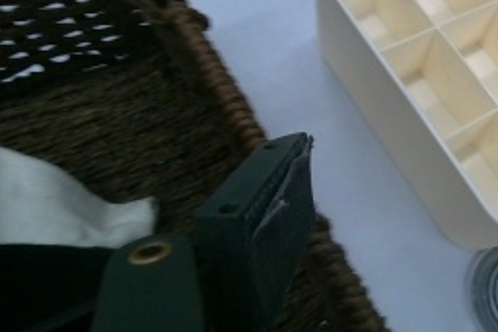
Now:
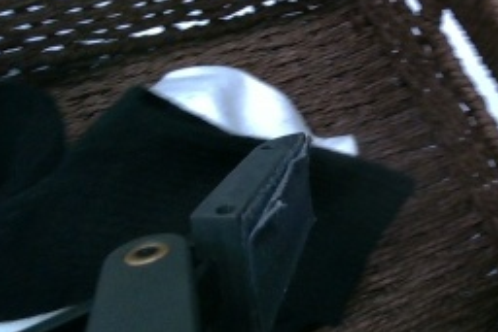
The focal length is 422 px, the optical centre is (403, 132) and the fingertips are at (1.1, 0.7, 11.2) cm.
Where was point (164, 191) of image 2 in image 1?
out of view
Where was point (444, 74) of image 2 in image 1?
[233, 126]
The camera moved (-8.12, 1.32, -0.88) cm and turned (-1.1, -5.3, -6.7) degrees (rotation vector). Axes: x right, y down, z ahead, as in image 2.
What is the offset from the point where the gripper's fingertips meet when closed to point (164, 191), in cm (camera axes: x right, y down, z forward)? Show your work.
Match in image 1: out of view, so can't triangulate
Estimated depth ≈ 17.2 cm
Right of the camera = (x - centre x) × depth / focal length = (164 - 403) × 17.2 / 422 = -9.7 cm
Down from the camera = (y - centre y) × depth / focal length = (191 - 132) × 17.2 / 422 = 2.4 cm
Offset = (right, down, depth) - fingertips = (-9.7, 2.4, 17.2) - (1.1, 0.7, 11.2) = (-10.8, 1.7, 6.0) cm
Is that point where the fingertips would close? no
